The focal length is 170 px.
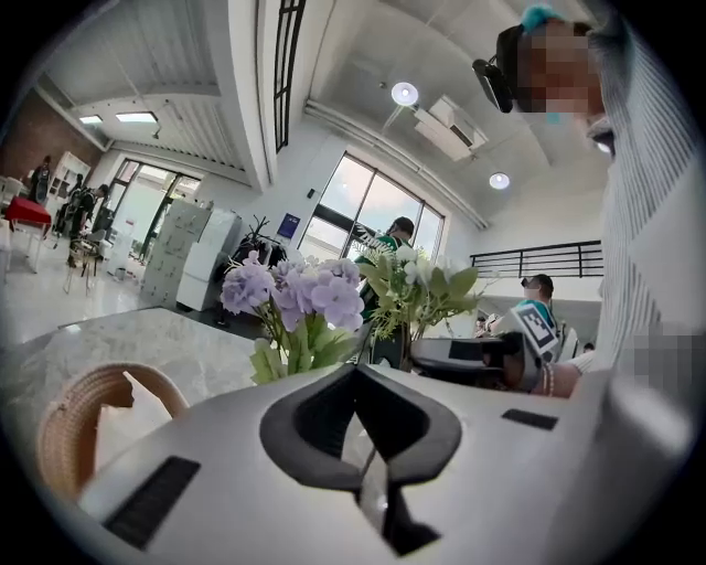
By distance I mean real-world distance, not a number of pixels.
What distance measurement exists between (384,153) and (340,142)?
1.14 metres

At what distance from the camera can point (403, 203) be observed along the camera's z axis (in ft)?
14.16

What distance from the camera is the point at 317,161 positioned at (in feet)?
10.44

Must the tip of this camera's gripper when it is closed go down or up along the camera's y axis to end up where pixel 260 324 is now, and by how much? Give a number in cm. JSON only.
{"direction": "down", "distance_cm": 69.5}

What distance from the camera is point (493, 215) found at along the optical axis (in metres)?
4.26

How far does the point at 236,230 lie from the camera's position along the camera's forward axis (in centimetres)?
250.6

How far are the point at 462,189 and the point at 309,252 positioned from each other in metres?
4.94

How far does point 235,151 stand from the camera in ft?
6.78

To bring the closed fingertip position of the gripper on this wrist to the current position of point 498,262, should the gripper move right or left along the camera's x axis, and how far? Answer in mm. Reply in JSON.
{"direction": "right", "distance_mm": 4232}

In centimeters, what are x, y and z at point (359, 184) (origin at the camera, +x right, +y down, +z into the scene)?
(16.5, -245.7, 381.5)

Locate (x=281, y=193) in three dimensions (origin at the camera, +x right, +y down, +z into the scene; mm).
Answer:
(-1403, -1776, 2938)

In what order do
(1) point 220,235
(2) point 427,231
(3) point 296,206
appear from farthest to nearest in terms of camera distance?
(2) point 427,231
(3) point 296,206
(1) point 220,235

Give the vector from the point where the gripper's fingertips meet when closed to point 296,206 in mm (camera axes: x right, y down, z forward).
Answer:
(-1121, -1559, 2928)

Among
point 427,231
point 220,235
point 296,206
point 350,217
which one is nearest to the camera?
point 220,235

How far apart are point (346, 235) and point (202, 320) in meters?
3.14

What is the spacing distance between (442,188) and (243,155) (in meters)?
4.79

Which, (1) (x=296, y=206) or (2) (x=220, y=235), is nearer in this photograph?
(2) (x=220, y=235)

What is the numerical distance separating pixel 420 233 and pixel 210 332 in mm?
5019

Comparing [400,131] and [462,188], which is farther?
[462,188]

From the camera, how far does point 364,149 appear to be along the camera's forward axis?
351.9 cm

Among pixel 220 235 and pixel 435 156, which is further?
pixel 435 156

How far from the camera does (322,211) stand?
3432 mm

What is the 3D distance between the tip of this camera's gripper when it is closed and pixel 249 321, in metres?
3.12

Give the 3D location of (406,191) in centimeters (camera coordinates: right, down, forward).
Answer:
(154.9, -262.8, 431.0)

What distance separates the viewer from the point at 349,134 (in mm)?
3199

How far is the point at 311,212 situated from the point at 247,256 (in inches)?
64.33

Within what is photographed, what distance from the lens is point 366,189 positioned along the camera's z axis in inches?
152.84
